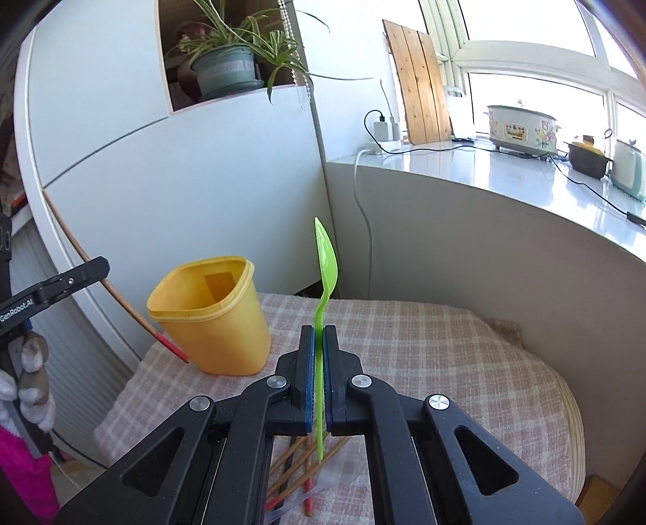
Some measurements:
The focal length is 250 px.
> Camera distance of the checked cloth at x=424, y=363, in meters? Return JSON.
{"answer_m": 0.290}
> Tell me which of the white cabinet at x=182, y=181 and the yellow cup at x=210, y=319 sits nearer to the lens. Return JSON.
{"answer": "yellow cup"}
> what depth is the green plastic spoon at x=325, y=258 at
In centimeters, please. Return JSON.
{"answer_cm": 11.5}
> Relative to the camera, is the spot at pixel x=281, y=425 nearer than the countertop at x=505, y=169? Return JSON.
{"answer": true}
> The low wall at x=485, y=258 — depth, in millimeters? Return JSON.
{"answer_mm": 321}
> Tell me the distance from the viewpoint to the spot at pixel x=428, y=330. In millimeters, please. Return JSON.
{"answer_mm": 333}
